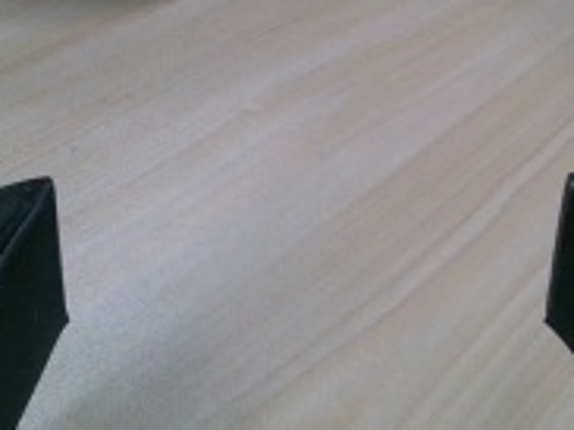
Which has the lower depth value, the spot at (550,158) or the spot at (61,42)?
The spot at (61,42)
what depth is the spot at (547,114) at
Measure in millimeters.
221 mm
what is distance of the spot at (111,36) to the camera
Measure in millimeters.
189 mm
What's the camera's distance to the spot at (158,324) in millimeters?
154 mm
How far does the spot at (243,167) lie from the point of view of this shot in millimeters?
180 mm
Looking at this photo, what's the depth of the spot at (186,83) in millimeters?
188 mm
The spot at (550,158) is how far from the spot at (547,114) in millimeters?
17 mm
